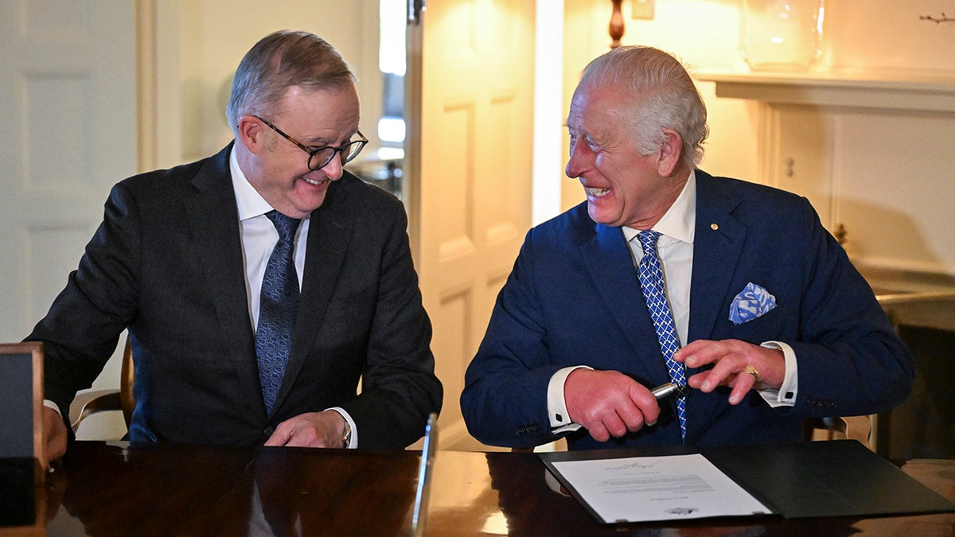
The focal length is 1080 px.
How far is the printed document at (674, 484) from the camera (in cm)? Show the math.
Endpoints: (550, 462), (772, 513)
True span ≈ 29.9 cm
Span in pixels = √((772 - 550)² + (513 - 462)²) = 228 px
Depth = focal length · true span / span in pixels = 1080 · 29.9 / 228 = 141.6 cm
